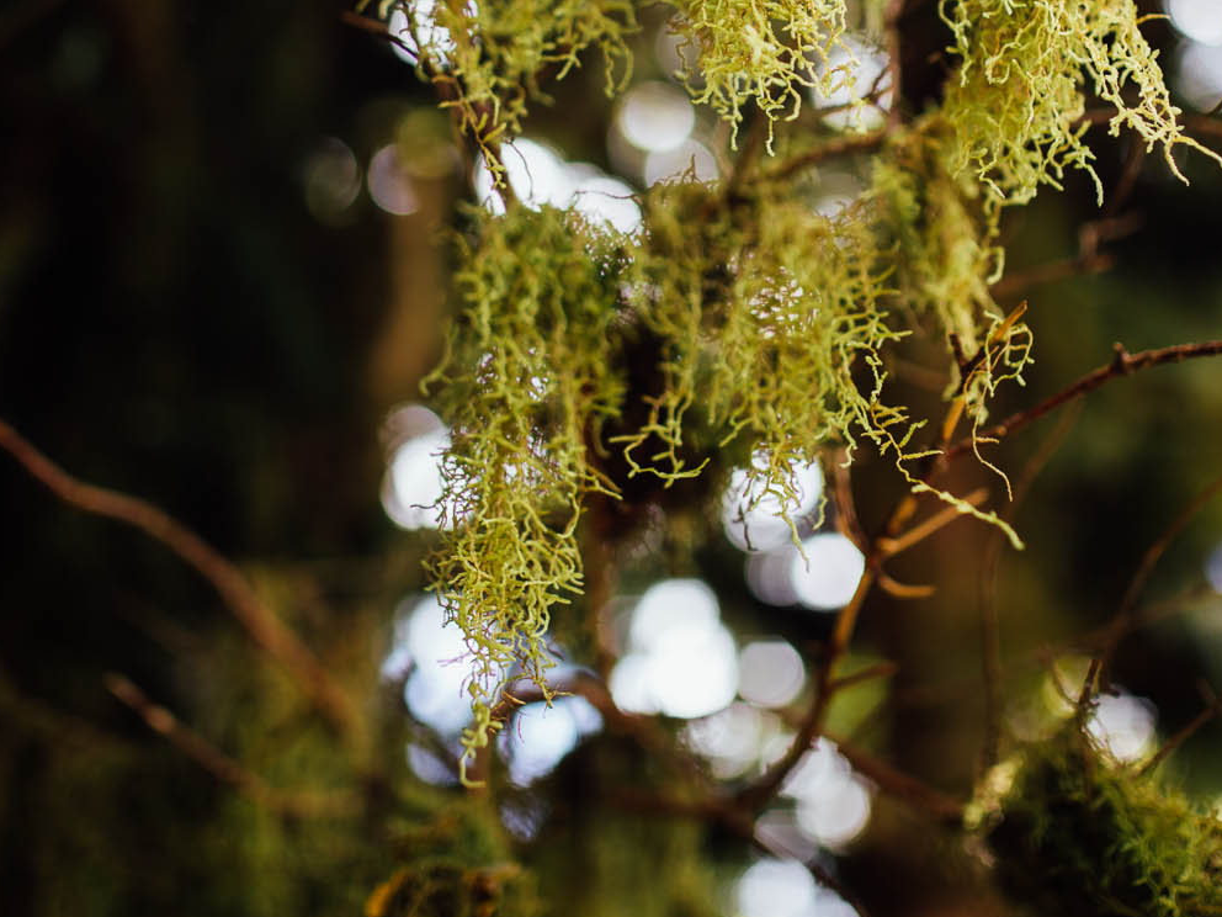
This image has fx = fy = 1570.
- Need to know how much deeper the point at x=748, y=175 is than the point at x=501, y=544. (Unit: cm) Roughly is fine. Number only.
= 4
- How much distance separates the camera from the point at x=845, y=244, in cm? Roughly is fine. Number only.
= 31
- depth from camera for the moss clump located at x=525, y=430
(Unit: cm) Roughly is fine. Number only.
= 30
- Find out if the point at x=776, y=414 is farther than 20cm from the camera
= Yes
